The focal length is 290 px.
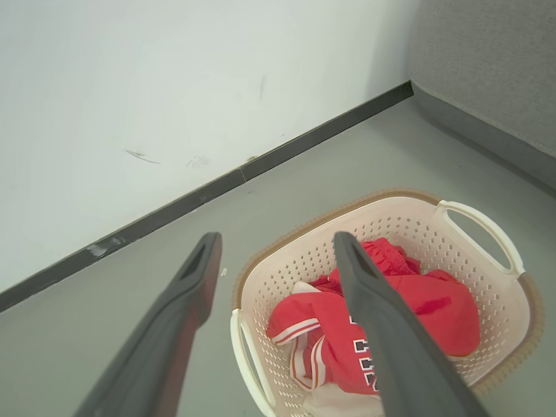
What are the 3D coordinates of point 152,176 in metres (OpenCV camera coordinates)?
(-0.246, -0.061, 0.552)

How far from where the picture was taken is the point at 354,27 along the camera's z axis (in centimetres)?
51.4

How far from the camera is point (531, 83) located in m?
0.354

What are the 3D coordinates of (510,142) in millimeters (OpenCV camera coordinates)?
(373, -106, 431)

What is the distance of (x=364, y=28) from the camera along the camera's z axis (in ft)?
1.719

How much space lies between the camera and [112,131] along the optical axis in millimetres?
461

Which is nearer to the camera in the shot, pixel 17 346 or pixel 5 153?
pixel 5 153

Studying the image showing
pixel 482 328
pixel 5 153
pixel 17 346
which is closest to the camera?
pixel 482 328

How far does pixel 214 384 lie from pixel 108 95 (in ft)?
1.506

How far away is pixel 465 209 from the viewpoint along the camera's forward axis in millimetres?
310

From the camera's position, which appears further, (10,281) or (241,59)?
(10,281)

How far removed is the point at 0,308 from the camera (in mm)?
565

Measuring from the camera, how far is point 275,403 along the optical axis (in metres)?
0.265

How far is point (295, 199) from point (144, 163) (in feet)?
0.981

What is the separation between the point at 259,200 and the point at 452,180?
0.383 metres

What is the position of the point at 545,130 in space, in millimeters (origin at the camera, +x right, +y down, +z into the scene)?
(370, -108, 364)

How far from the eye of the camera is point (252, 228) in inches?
22.08

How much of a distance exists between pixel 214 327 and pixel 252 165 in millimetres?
343

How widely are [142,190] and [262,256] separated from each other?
1.131 feet

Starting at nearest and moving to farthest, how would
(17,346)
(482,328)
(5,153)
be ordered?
(482,328) → (5,153) → (17,346)

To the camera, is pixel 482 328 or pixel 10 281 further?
pixel 10 281

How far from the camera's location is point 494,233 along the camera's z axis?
28.5cm

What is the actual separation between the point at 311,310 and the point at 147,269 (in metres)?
0.359
